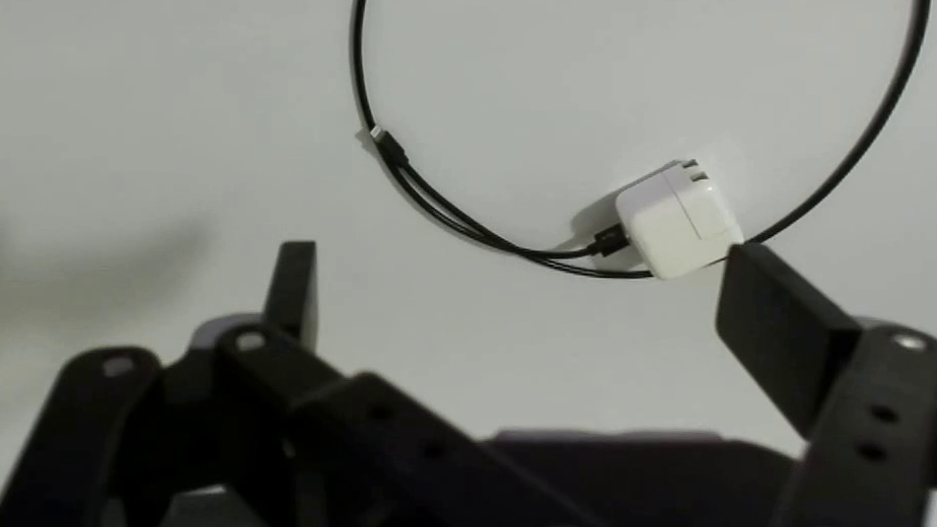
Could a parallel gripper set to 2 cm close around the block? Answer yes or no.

No.

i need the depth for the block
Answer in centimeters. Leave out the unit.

35.5

